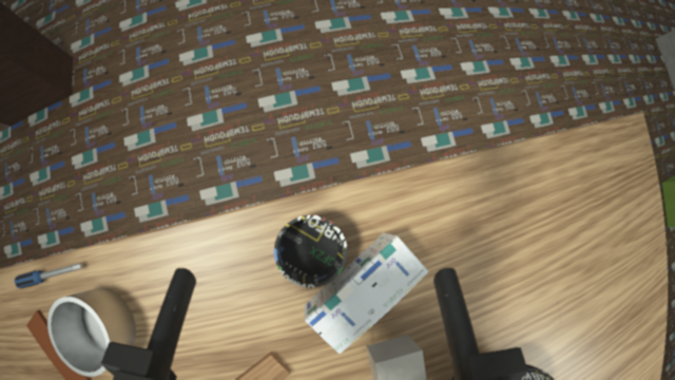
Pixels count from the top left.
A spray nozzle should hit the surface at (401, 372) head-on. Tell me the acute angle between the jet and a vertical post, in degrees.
0
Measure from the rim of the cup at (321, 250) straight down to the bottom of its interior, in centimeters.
3.1
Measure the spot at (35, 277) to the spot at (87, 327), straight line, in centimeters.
7.1
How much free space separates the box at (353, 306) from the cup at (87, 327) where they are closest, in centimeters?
14.9
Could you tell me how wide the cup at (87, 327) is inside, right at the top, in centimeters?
5.9
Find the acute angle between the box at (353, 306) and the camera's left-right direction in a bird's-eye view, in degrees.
42
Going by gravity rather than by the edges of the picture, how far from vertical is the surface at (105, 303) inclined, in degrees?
2
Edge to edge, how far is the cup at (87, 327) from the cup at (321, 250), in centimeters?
14.1
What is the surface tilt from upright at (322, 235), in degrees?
90
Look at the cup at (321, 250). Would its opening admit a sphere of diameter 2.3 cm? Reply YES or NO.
YES
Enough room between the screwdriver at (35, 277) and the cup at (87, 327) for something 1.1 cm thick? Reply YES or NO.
YES
